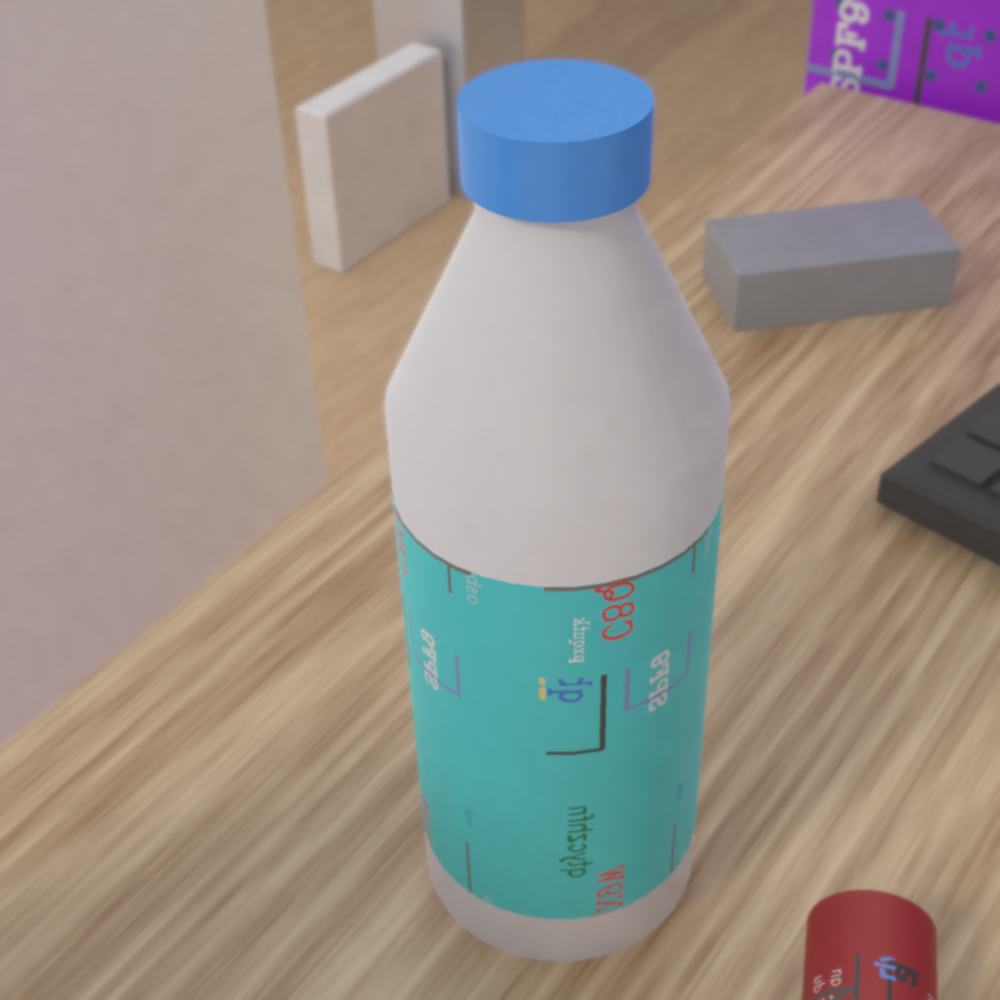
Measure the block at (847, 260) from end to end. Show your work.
Actual size ≈ 8.6 cm
Edges: (703, 277), (959, 247)
Size in pixels = √((959 − 703)² + (277 − 247)²) = 258 px
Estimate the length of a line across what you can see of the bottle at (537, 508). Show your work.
Actual size ≈ 5.8 cm
Edges: (393, 497), (720, 522)
Size in pixels = √((720 − 393)² + (522 − 497)²) = 328 px
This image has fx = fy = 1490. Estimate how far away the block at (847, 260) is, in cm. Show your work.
Depth = focal length × actual size ÷ size in pixels = 1490 × 8.6 ÷ 258 = 49.7 cm
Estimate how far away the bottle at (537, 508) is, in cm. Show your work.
Depth = focal length × actual size ÷ size in pixels = 1490 × 5.8 ÷ 328 = 26.3 cm
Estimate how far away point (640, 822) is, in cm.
29.5
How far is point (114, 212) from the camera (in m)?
0.81
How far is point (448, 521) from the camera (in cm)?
25.0
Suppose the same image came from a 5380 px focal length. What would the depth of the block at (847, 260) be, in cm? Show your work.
Depth = focal length × actual size ÷ size in pixels = 5380 × 8.6 ÷ 258 = 179.3 cm
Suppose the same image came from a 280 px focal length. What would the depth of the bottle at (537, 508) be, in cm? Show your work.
Depth = focal length × actual size ÷ size in pixels = 280 × 5.8 ÷ 328 = 5.0 cm
